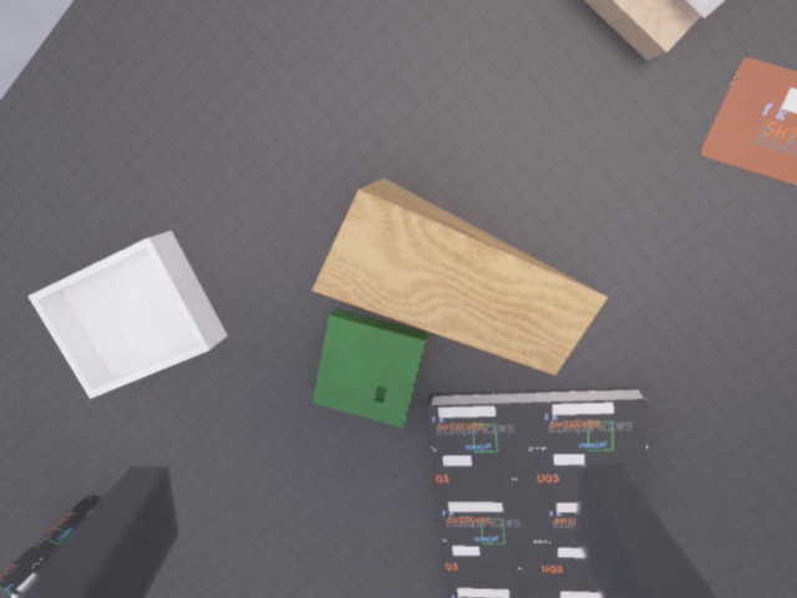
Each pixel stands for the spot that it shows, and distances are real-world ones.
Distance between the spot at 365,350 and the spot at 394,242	9.4 centimetres
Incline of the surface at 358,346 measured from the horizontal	0°
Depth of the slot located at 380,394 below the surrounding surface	0.6 centimetres
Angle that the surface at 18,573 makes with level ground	90°
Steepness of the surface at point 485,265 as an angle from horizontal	23°
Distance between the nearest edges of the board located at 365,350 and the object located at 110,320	7.4 centimetres
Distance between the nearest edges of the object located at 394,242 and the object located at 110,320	10.4 centimetres
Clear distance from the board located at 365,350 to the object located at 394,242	1.6 centimetres
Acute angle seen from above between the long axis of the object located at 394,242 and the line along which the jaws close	27°
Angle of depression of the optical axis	71°
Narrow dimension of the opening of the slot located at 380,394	0.7 centimetres
